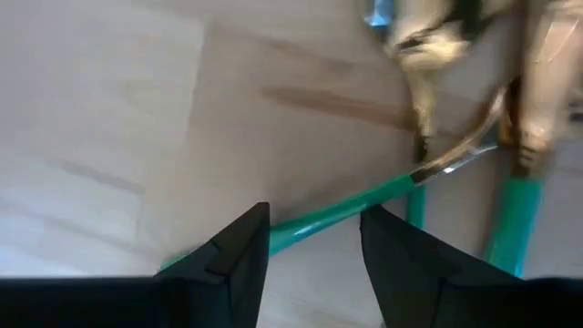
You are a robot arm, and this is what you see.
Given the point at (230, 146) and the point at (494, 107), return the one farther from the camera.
The point at (230, 146).
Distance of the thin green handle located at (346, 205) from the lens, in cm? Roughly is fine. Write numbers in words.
Ten centimetres.
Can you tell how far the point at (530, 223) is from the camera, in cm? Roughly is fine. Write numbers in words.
Nine centimetres.
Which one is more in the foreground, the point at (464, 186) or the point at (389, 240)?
The point at (389, 240).
